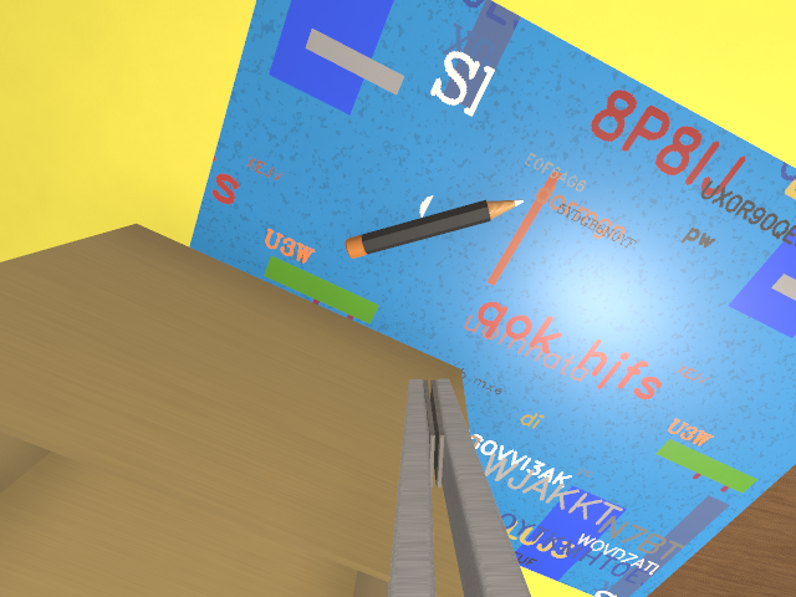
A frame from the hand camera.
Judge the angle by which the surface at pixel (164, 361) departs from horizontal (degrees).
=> Roughly 90 deg
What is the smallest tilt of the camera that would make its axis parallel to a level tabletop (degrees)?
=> Roughly 68 deg
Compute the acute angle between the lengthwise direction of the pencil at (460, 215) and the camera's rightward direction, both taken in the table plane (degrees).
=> Roughly 16 deg
